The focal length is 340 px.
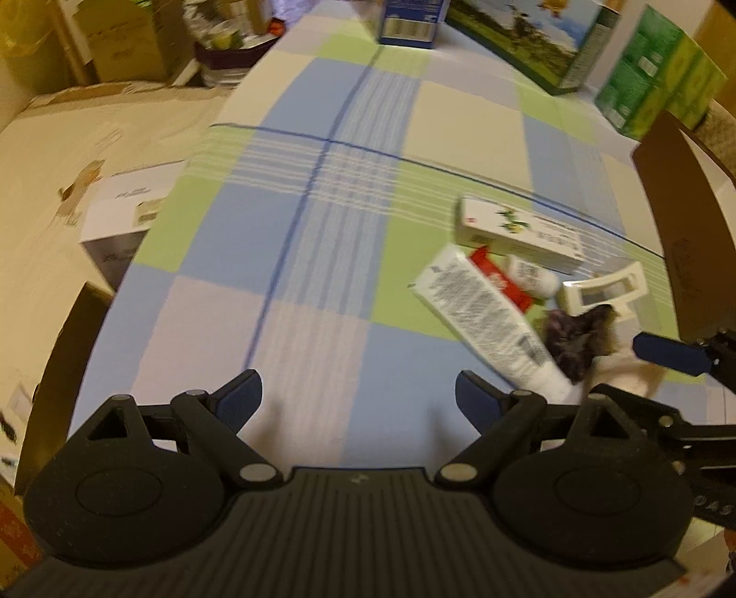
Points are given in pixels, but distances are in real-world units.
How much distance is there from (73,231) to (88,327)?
32.1 cm

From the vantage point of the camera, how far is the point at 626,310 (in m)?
0.23

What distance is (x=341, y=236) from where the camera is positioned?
0.27 metres

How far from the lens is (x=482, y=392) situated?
11.5cm

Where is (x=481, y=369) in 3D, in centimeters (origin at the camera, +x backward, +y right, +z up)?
(-23.4, 8.8, -5.6)

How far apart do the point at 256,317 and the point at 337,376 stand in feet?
0.22

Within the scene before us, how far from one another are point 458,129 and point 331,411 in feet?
1.06

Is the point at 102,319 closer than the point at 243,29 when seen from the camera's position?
Yes

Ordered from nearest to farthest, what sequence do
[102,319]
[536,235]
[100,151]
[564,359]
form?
[564,359] → [536,235] → [102,319] → [100,151]

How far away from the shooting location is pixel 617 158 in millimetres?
402

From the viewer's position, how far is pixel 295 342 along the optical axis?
0.734 ft

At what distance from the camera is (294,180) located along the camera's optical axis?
28.5cm

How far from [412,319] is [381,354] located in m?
0.04

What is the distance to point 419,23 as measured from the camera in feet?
1.28

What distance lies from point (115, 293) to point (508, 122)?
577 mm

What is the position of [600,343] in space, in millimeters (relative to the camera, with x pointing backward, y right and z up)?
(-211, 181, -39)

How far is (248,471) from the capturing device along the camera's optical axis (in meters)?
0.06

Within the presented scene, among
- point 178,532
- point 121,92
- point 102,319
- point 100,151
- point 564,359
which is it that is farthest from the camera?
point 121,92

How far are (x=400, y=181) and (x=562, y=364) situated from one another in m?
0.21

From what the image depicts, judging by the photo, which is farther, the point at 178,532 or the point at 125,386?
the point at 125,386

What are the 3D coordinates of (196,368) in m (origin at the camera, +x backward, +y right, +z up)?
(-0.205, -0.108, -0.050)

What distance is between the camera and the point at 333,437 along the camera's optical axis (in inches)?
7.88

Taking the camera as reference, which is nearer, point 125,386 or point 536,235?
point 125,386
